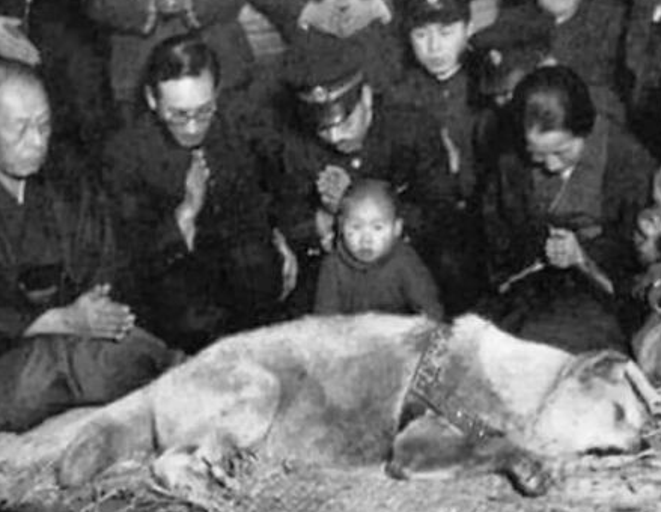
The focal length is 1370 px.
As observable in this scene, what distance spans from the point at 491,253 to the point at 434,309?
19 centimetres

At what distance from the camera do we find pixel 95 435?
108 inches

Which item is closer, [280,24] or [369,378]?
[369,378]

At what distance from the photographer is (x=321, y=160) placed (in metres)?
3.04

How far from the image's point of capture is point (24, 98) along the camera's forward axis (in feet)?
9.96

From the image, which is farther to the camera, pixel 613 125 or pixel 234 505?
pixel 613 125

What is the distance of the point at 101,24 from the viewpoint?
10.5ft

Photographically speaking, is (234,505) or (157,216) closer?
(234,505)

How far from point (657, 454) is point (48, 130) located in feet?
5.03

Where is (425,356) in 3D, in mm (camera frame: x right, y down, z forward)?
(178, 187, 2570)

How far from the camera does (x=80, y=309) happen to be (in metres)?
3.10

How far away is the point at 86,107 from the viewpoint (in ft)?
10.7

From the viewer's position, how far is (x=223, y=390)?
2.69 meters

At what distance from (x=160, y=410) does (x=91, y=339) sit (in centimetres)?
40

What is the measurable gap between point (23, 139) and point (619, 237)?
1337 mm

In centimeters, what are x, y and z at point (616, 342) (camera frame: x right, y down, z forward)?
(61, 18, 291)

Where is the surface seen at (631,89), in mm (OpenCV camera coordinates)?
(659, -364, 2971)

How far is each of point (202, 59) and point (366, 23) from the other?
15.2 inches

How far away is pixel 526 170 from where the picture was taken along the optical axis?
2.99m

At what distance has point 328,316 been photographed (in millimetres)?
2804

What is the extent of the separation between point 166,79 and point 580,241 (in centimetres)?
100
